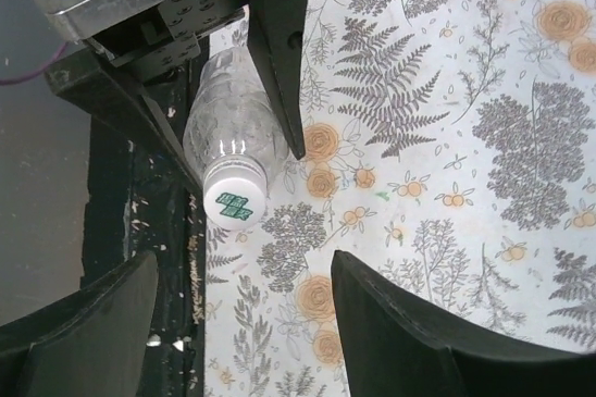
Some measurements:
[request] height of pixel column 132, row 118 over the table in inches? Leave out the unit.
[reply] 9.1
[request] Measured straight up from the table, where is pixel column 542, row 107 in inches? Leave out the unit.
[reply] 0.0
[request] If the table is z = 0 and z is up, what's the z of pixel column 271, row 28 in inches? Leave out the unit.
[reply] 9.2
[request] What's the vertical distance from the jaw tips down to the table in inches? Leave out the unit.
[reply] 9.7
